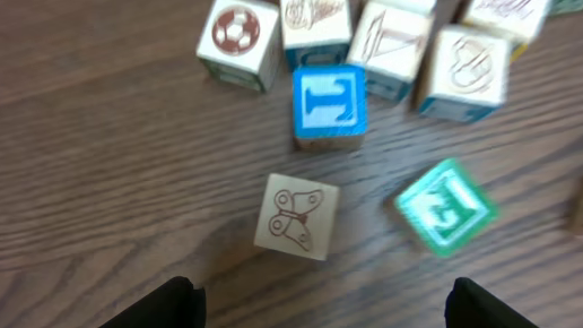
[request] Which direction, right or left, in the image should the butterfly cube seen at (296,215) be carried to place it onto the green-faced cube seen at (444,206)?
Options: left | right
[reply] right
[request] Starting above the green-faced cube seen at (444,206), does the gripper need to move left in the image to reach the butterfly cube seen at (296,215)?
Options: no | yes
[reply] yes
